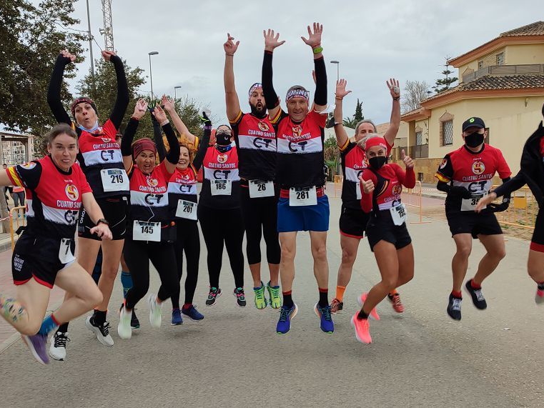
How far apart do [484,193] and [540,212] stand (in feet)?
2.03

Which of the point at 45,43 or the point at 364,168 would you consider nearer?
the point at 364,168

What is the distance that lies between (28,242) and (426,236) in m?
10.7

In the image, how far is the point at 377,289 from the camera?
4755 millimetres

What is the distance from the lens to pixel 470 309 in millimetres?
5935

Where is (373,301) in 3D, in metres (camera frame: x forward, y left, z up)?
(4.79, -1.01, -0.97)

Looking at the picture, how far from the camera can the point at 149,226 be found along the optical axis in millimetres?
5216

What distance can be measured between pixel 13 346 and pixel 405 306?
180 inches

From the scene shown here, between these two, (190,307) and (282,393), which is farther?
(190,307)

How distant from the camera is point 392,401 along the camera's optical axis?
3.54 m

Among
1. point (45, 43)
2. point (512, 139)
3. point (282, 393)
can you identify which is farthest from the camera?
point (512, 139)

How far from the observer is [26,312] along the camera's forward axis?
401 cm

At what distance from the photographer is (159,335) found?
5.48 m

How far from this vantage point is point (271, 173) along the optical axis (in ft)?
18.0

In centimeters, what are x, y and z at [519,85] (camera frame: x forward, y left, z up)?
(2950, -1533, 735)

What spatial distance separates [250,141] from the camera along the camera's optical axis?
5.41 m

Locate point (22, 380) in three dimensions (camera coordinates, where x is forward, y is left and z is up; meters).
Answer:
(4.30, 2.16, -1.53)

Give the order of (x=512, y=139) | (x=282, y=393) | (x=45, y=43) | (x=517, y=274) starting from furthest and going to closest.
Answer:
(x=512, y=139)
(x=45, y=43)
(x=517, y=274)
(x=282, y=393)

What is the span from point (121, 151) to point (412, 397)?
3.79 metres

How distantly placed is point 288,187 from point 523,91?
2944 centimetres

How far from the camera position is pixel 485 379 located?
386 cm

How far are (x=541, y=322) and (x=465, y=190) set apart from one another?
167 centimetres

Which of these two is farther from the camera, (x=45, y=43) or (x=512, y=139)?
(x=512, y=139)
